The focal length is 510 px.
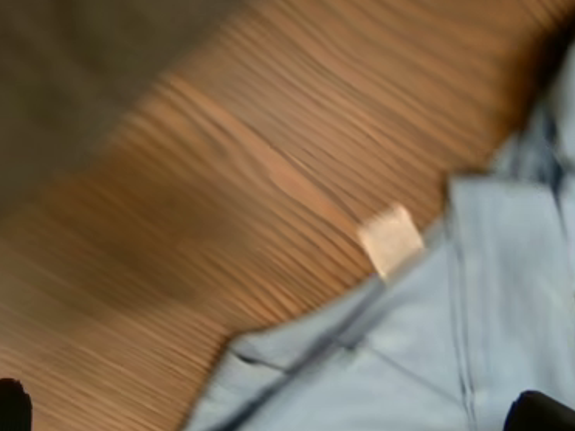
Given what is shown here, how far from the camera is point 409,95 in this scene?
230 mm

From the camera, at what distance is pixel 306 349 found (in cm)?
24.1

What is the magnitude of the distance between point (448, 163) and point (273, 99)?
90 millimetres

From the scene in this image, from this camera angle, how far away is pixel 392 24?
0.723 ft

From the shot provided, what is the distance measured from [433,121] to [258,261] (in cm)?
10.3

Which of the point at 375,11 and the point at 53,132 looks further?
the point at 375,11

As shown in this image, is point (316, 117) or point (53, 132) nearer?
point (53, 132)

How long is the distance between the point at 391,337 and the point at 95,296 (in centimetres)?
14.2

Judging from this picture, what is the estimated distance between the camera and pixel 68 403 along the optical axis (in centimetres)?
21.9

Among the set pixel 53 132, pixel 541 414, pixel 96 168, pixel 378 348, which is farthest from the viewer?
pixel 378 348

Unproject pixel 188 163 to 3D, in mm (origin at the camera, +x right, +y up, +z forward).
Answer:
(-42, 22, 211)

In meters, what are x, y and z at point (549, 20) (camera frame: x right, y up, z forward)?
(0.122, 0.091, 0.240)

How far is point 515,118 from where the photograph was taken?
9.70 inches

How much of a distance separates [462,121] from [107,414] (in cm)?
21.3

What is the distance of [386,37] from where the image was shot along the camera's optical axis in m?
0.22

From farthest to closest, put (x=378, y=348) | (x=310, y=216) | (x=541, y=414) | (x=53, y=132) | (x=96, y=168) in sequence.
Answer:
(x=378, y=348) > (x=310, y=216) > (x=96, y=168) > (x=53, y=132) > (x=541, y=414)

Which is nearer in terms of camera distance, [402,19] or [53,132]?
[53,132]

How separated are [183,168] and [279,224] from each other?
0.161 ft

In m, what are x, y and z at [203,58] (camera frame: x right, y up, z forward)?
(-0.034, 0.063, 0.203)

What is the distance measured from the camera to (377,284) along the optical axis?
24.5 cm

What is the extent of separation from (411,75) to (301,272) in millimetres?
102

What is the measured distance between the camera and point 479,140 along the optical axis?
9.60 inches

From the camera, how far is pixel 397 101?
0.23 m
